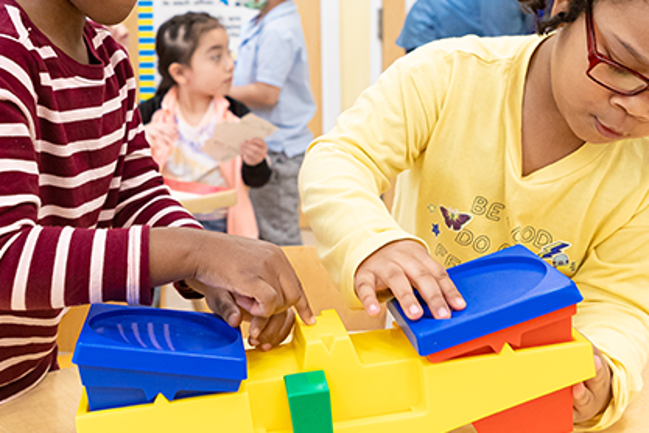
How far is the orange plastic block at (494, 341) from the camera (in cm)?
74.1
